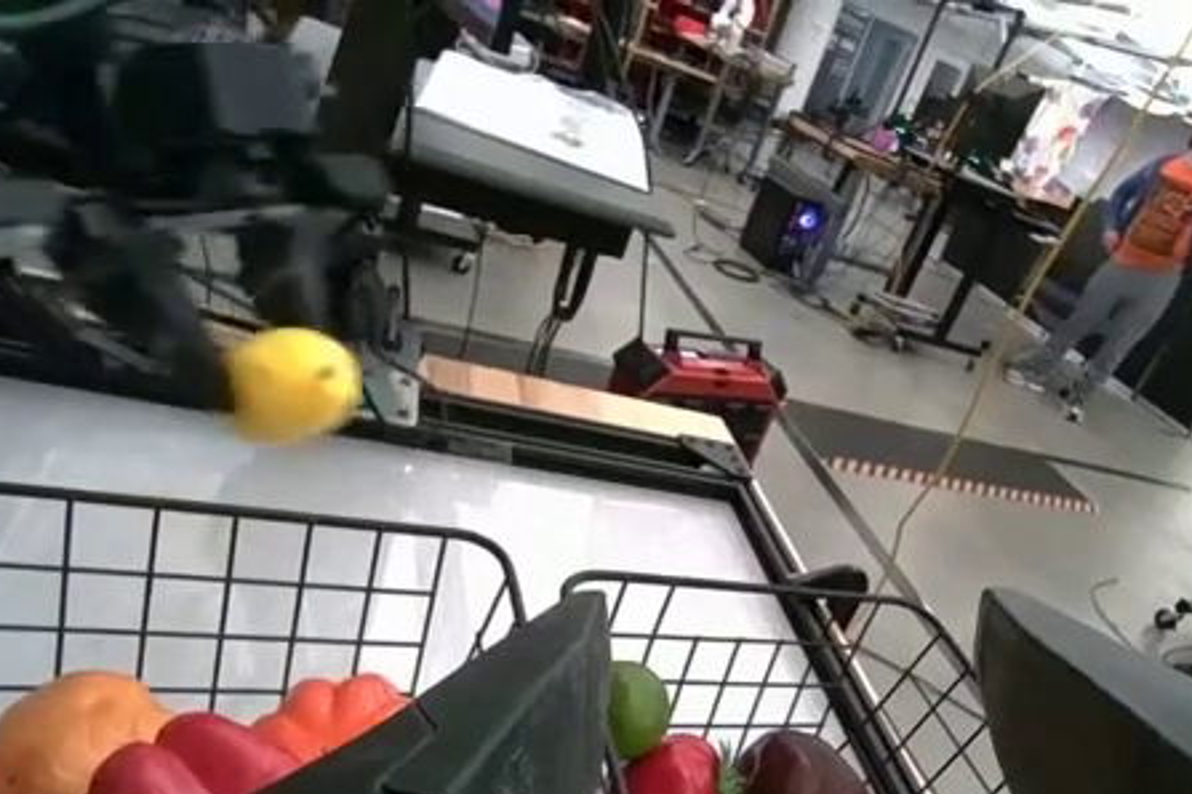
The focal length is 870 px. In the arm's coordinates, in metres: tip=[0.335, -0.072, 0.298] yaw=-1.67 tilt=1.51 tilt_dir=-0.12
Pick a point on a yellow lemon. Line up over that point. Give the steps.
Yellow lemon: pixel (292, 363)
Spot straight below the gripper: below the image
Error right in the image ≈ -0.168 m
Error up in the image ≈ 0.270 m
Image right, in the arm's axes = (cos(yaw), sin(yaw)) = (cos(-1.67), sin(-1.67)) = (-0.099, -0.995)
Image up, in the arm's axes = (-sin(yaw), cos(yaw)) = (0.995, -0.099)
Move = error right · image right + error up · image up = -0.168 · (-0.099, -0.995) + 0.270 · (0.995, -0.099) = (0.285, 0.140) m
New position = tip + move = (0.335, -0.072) + (0.285, 0.140) = (0.620, 0.068) m
Distance to move = √(0.285² + 0.140²) = 0.318 m
Lined up before moving (within 0.02 m)? 0.318 ≥ 0.02, so no
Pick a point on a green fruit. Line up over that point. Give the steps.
Green fruit: pixel (636, 683)
Spot straight below the gripper: below the image
Error right in the image ≈ 0.025 m
Error up in the image ≈ 0.264 m
Image right, in the arm's axes = (cos(yaw), sin(yaw)) = (cos(-1.67), sin(-1.67)) = (-0.099, -0.995)
Image up, in the arm's axes = (-sin(yaw), cos(yaw)) = (0.995, -0.099)
Move = error right · image right + error up · image up = 0.025 · (-0.099, -0.995) + 0.264 · (0.995, -0.099) = (0.260, -0.051) m
New position = tip + move = (0.335, -0.072) + (0.260, -0.051) = (0.595, -0.123) m
Distance to move = √(0.260² + (-0.051)²) = 0.265 m
Lined up before moving (within 0.02 m)? 0.265 ≥ 0.02, so no
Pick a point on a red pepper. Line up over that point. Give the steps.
Red pepper: pixel (209, 763)
Spot straight below the gripper: below the image
Error right in the image ≈ -0.121 m
Error up in the image ≈ 0.136 m
Image right, in the arm's axes = (cos(yaw), sin(yaw)) = (cos(-1.67), sin(-1.67)) = (-0.099, -0.995)
Image up, in the arm's axes = (-sin(yaw), cos(yaw)) = (0.995, -0.099)
Move = error right · image right + error up · image up = -0.121 · (-0.099, -0.995) + 0.136 · (0.995, -0.099) = (0.147, 0.107) m
New position = tip + move = (0.335, -0.072) + (0.147, 0.107) = (0.482, 0.035) m
Distance to move = √(0.147² + 0.107²) = 0.182 m
Lined up before moving (within 0.02 m)? 0.182 ≥ 0.02, so no
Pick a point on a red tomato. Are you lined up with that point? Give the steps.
Red tomato: pixel (684, 784)
Spot straight below the gripper: below the image
Error right in the image ≈ 0.059 m
Error up in the image ≈ 0.224 m
Image right, in the arm's axes = (cos(yaw), sin(yaw)) = (cos(-1.67), sin(-1.67)) = (-0.099, -0.995)
Image up, in the arm's axes = (-sin(yaw), cos(yaw)) = (0.995, -0.099)
Move = error right · image right + error up · image up = 0.059 · (-0.099, -0.995) + 0.224 · (0.995, -0.099) = (0.217, -0.081) m
New position = tip + move = (0.335, -0.072) + (0.217, -0.081) = (0.552, -0.153) m
Distance to move = √(0.217² + (-0.081)²) = 0.232 m
Lined up (within 0.02 m)? 0.232 ≥ 0.02, so no
